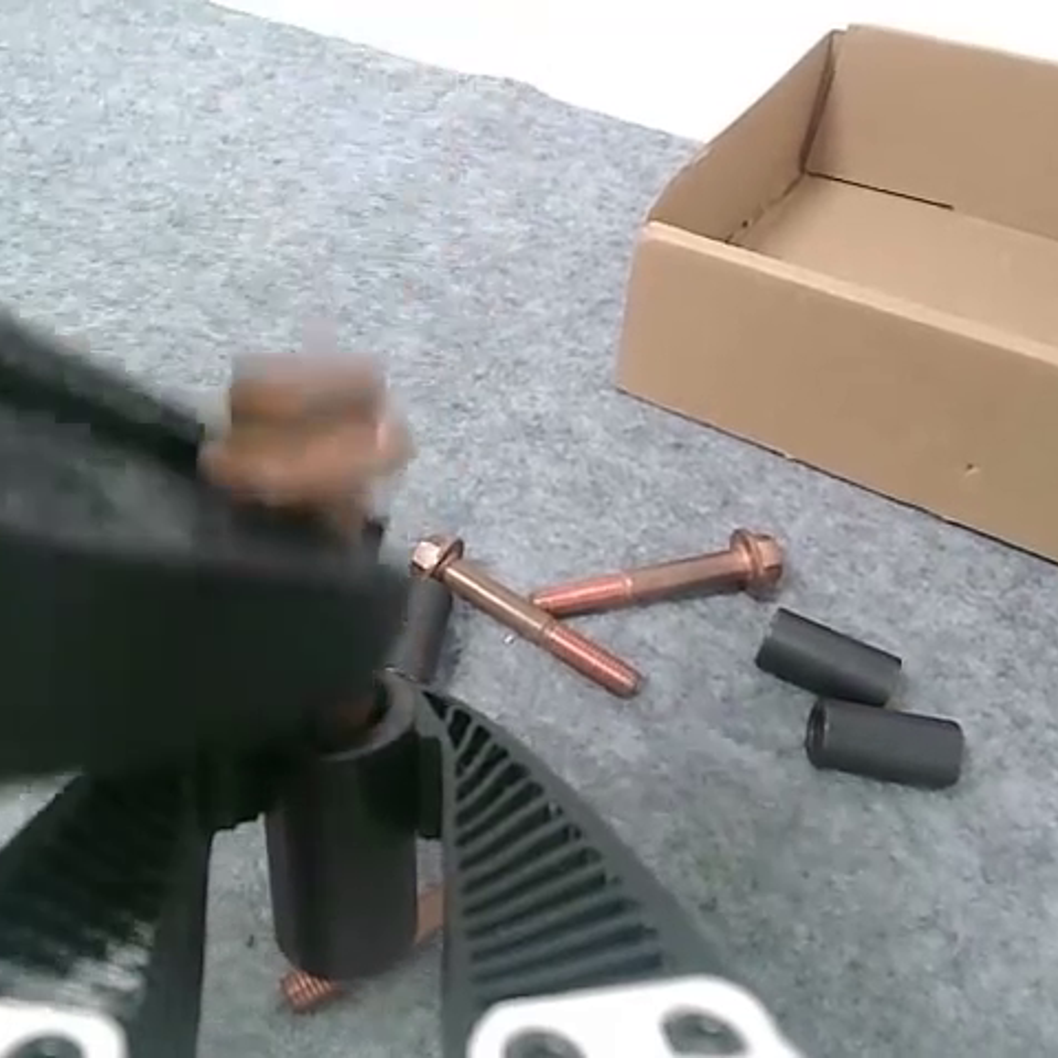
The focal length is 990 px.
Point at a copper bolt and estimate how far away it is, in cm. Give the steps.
Location: (748, 567)
Edges: (581, 580), (782, 560)
Size in the image = sqrt((782 - 581)^2 + (580 - 560)^2) = 202 px
Actual size ≈ 5.9 cm
Distance from the camera = focal length * actual size / size in the image = 990 * 5.9 / 202 = 28.9 cm
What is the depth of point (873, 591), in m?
0.304
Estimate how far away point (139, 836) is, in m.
0.097
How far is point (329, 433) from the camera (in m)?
0.109
